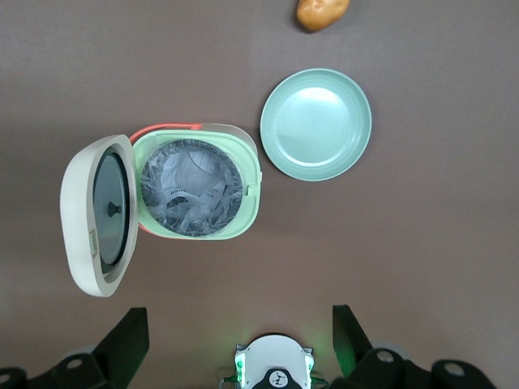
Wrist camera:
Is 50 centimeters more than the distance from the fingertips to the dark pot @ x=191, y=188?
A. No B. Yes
B
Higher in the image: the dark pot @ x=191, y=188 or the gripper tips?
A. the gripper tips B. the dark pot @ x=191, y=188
B
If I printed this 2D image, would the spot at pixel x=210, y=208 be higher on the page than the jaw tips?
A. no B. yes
B
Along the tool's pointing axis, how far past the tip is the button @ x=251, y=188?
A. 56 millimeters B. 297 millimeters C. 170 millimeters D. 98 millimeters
B
